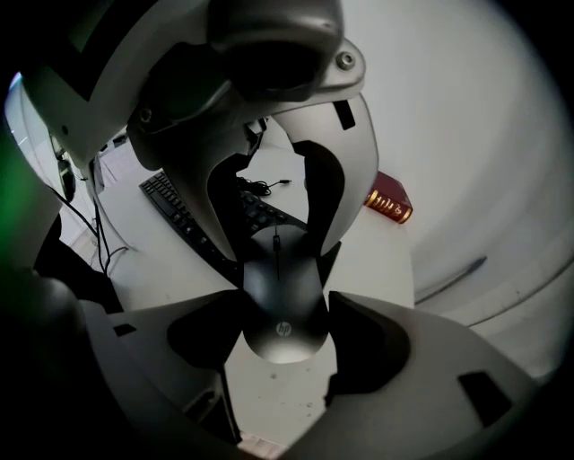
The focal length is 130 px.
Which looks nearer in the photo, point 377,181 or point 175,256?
point 175,256

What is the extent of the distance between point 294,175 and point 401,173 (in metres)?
0.354

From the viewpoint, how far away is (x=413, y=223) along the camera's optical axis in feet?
1.361

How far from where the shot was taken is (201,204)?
0.088m

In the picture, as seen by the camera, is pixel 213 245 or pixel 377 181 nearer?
pixel 213 245

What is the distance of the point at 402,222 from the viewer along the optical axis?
0.917ft

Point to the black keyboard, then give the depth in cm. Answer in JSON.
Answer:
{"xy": [175, 211], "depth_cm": 17.4}

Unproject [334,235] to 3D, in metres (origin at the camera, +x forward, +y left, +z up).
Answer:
(0.111, -0.039, -0.007)

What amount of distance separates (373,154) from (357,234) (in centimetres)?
18.9

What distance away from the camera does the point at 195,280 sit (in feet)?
0.444

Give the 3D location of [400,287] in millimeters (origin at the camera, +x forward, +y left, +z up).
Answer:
(174, -186, -101)

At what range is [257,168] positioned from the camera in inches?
12.96

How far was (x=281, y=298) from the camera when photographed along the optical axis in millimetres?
70

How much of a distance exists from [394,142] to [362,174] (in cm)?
41.6

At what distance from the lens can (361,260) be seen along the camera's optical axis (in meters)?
0.197

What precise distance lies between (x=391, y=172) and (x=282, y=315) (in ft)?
1.670

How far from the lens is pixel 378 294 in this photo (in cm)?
16.3

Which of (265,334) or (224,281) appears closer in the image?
(265,334)
